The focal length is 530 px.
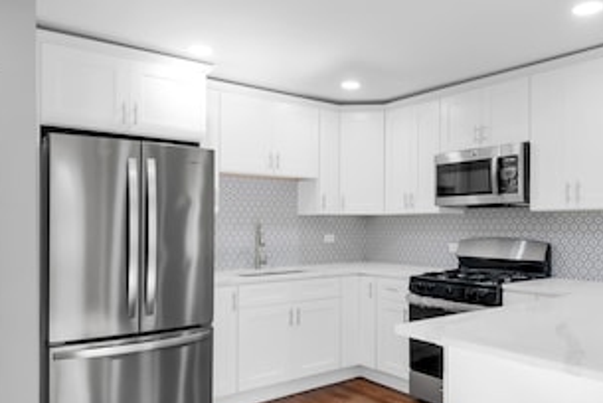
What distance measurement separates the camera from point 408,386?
393cm

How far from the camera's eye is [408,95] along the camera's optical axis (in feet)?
14.9

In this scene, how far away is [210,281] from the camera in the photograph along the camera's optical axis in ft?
11.1

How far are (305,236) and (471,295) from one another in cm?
181

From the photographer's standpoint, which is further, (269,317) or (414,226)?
(414,226)

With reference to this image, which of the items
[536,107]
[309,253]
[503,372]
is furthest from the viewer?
[309,253]

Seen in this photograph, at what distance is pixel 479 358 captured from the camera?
1839 mm

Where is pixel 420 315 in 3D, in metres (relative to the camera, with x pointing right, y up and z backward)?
(0.86, -0.83, -3.73)

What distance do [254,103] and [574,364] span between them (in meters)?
3.26

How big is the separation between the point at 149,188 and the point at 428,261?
2.60 meters

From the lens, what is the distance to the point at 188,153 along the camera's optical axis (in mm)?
3289

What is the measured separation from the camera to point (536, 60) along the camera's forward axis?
139 inches

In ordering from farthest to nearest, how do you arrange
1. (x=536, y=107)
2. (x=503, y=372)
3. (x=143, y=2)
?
(x=536, y=107) > (x=143, y=2) > (x=503, y=372)

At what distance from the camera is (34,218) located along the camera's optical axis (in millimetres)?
2672

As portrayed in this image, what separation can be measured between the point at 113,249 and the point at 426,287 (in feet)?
6.81

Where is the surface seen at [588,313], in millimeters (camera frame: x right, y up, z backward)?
(1227, -480, -2164)

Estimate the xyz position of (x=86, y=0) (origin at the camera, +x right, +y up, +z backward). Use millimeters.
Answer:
(-1045, 969, -2783)

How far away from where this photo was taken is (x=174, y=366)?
3.16 metres

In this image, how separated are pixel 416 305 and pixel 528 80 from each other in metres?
1.73

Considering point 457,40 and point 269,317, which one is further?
point 269,317

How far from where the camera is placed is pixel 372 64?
3.69m

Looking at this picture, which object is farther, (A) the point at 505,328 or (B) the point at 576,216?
(B) the point at 576,216

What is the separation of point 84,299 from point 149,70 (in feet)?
4.76
